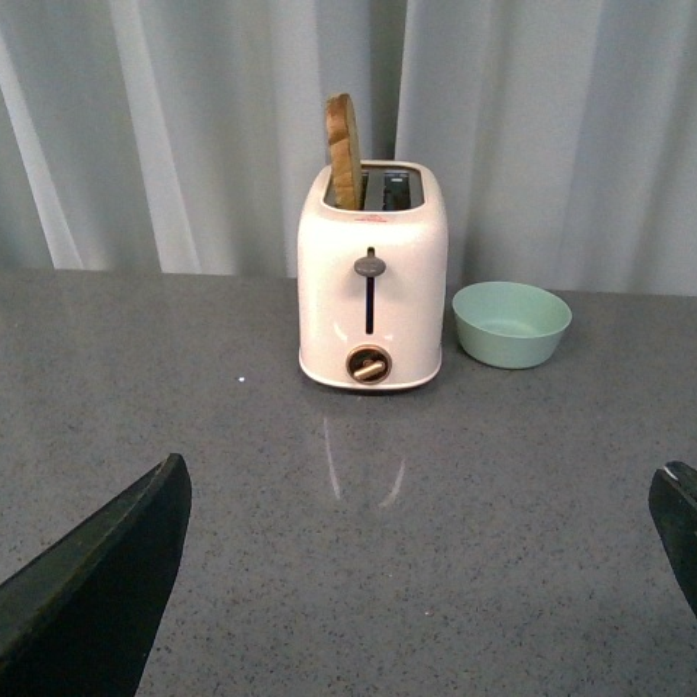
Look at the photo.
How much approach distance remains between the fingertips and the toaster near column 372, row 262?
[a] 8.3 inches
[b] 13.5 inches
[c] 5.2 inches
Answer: [b] 13.5 inches
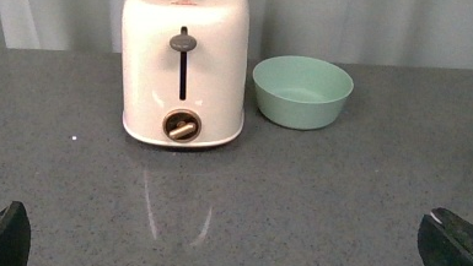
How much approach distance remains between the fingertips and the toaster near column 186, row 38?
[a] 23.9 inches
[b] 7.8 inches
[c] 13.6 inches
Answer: [c] 13.6 inches
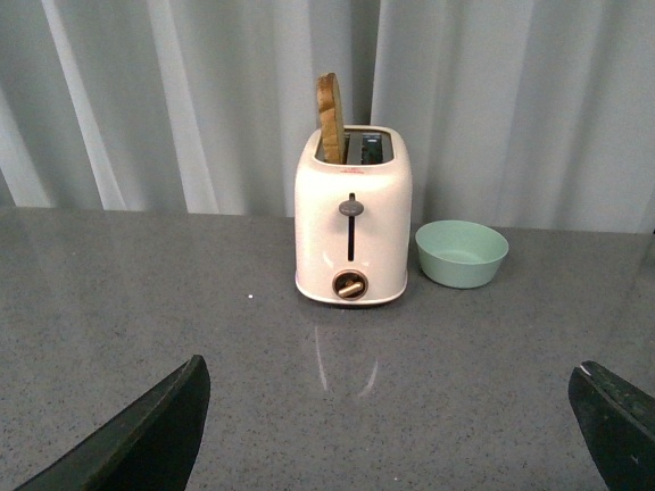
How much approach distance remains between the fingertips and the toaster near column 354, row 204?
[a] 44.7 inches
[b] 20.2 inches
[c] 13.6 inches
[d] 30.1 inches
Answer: [c] 13.6 inches
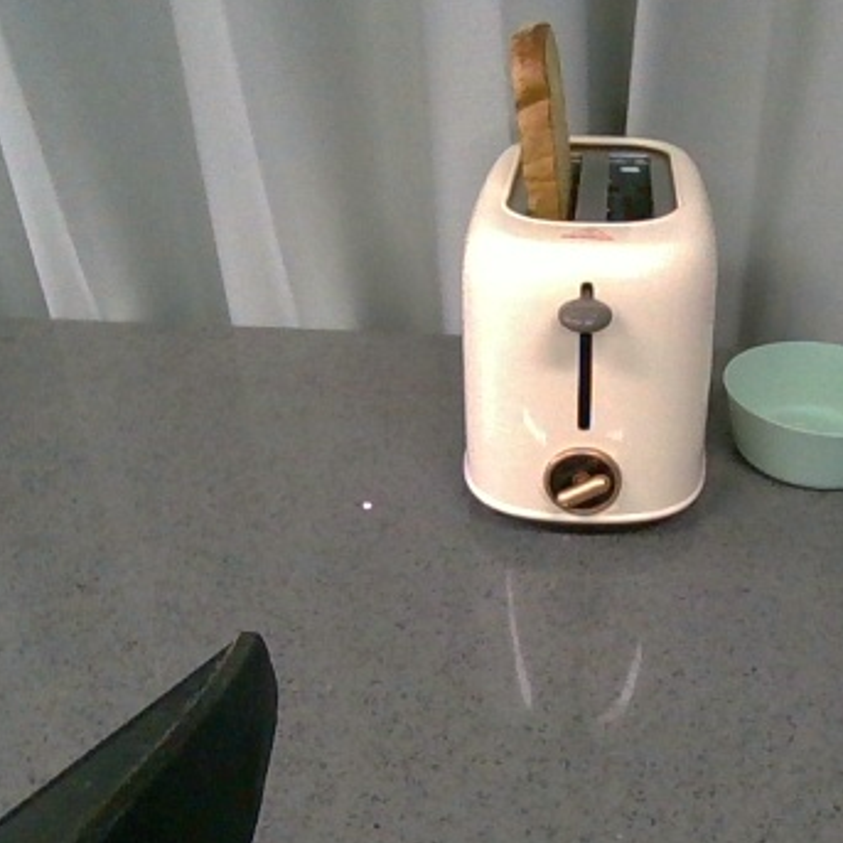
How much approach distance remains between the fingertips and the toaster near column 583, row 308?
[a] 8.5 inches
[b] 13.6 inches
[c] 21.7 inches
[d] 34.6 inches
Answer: [b] 13.6 inches
